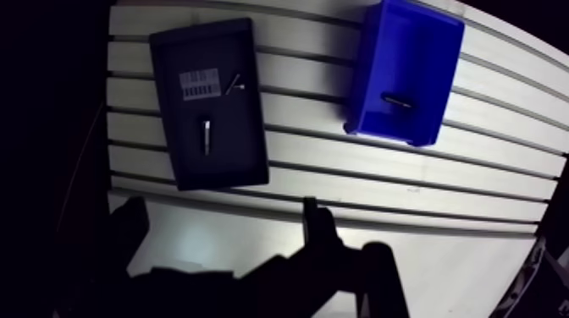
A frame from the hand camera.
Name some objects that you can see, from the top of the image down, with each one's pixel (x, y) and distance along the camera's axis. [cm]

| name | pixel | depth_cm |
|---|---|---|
| blue plastic bin | [408, 54] | 38.1 |
| black tray | [206, 75] | 38.7 |

